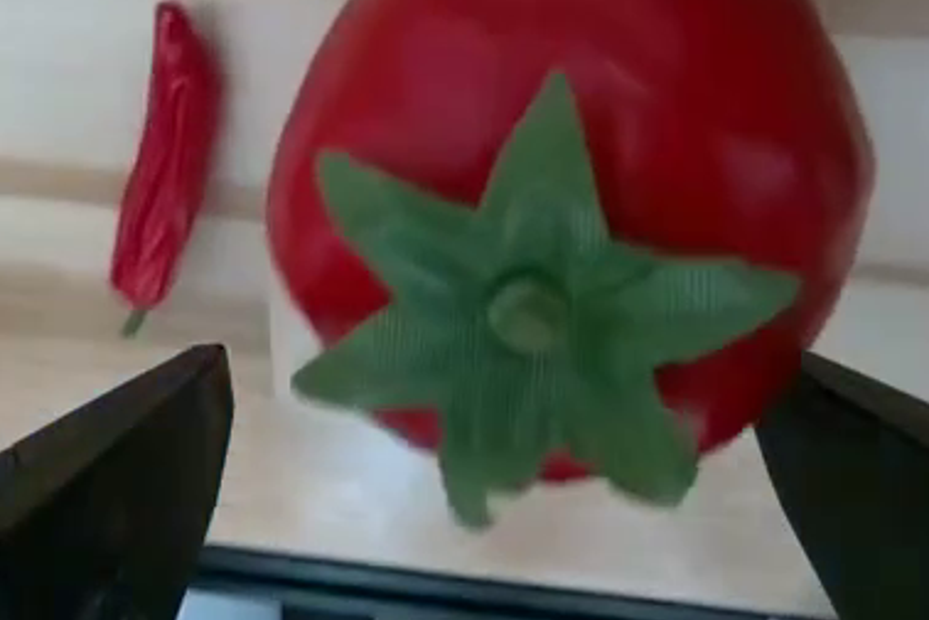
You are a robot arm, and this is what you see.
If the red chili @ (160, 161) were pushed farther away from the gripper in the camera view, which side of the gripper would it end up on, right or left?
Left.
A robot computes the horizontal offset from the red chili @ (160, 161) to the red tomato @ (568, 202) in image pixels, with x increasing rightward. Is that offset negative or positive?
Positive.
